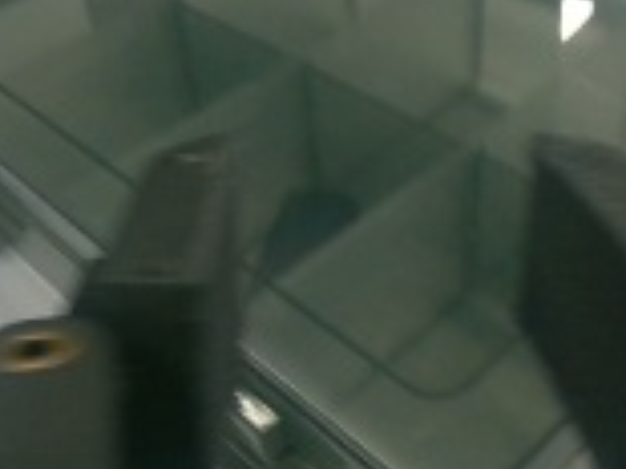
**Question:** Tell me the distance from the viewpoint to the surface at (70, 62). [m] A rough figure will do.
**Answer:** Roughly 0.21 meters.

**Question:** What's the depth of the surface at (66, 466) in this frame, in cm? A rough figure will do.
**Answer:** That's 6 centimeters.

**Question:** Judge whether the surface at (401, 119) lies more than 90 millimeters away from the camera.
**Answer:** Yes.

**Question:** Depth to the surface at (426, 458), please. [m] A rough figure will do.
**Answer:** The surface at (426, 458) sits about 0.11 meters away.

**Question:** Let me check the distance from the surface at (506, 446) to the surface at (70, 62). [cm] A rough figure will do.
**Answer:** approx 14 centimeters

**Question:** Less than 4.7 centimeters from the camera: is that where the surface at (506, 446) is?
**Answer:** No.

